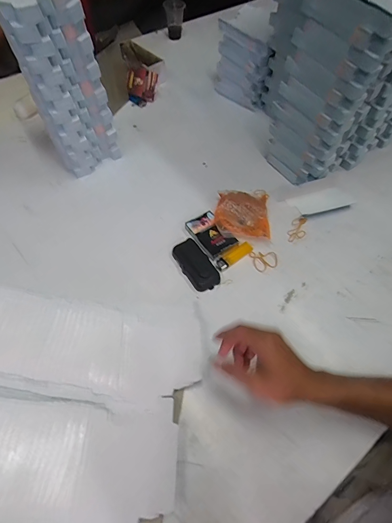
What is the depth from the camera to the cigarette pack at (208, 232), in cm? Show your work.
Opposite edges: (192, 219), (222, 253)
Real size across the line of sight ≈ 9.1 cm
Size in the image = √((222 − 192)² + (253 − 219)²) = 45 px
Focal length ≈ 320 px
Depth = focal length × real size / size in the image = 320 × 9.1 / 45 = 64.7 cm
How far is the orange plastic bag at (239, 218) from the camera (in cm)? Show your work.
Opposite edges: (214, 215), (267, 215)
Real size across the line of sight ≈ 10.9 cm
Size in the image = 267 − 214 = 53 px
Depth = focal length × real size / size in the image = 320 × 10.9 / 53 = 65.8 cm
